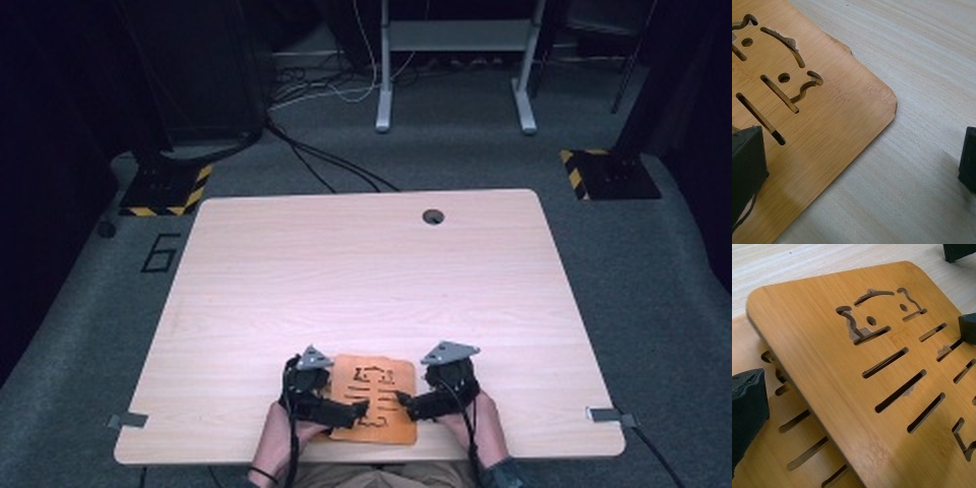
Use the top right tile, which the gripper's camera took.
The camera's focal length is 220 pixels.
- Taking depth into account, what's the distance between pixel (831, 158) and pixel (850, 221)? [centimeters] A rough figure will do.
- Looks like 3 centimeters.
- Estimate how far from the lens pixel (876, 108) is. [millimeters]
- Close to 113 millimeters.
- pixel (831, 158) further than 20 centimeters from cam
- No
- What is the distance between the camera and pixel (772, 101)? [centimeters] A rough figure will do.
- Roughly 11 centimeters.
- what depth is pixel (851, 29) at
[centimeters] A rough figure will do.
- Estimated at 15 centimeters.
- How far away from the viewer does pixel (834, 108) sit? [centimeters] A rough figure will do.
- Around 11 centimeters.
